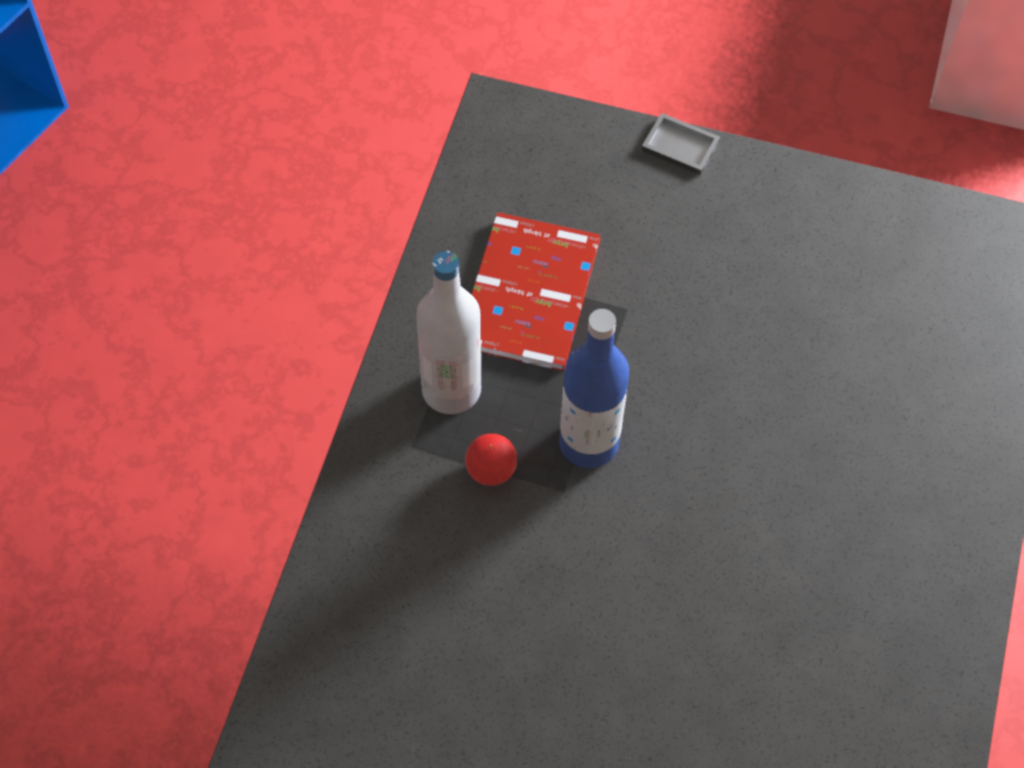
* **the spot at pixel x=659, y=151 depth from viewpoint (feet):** 8
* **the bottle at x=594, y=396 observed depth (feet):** 7
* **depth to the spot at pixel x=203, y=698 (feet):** 9
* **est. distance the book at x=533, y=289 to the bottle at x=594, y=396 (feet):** 1
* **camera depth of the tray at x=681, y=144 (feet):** 8
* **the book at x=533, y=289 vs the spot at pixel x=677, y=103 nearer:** book at x=533, y=289
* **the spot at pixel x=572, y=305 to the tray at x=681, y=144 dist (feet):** 1
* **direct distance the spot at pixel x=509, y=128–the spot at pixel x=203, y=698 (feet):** 3
